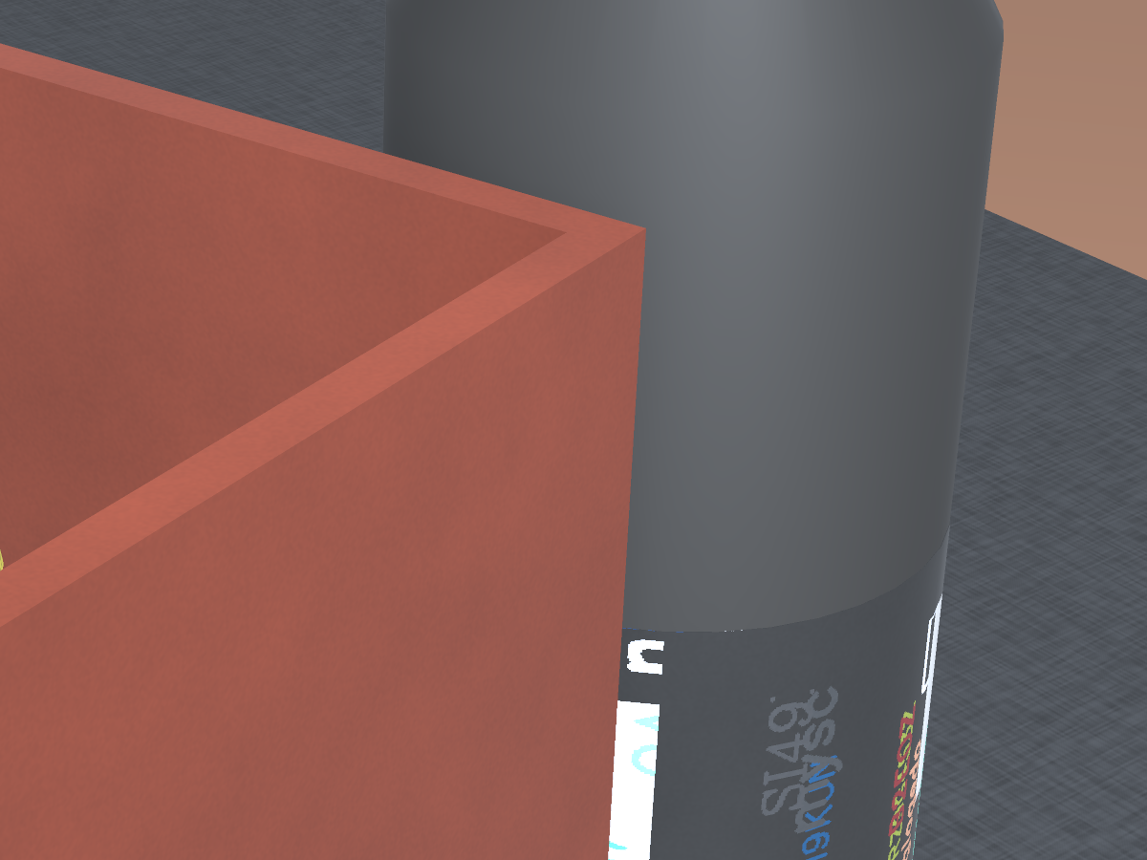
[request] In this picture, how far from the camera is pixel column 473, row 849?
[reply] 426 millimetres.
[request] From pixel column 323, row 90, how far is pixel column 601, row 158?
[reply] 652 millimetres.
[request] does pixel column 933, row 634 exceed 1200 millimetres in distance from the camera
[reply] No.
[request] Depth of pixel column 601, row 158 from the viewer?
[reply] 425 millimetres.
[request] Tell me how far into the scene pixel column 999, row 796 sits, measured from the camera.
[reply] 706 millimetres.
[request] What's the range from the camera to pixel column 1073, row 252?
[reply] 974 millimetres.
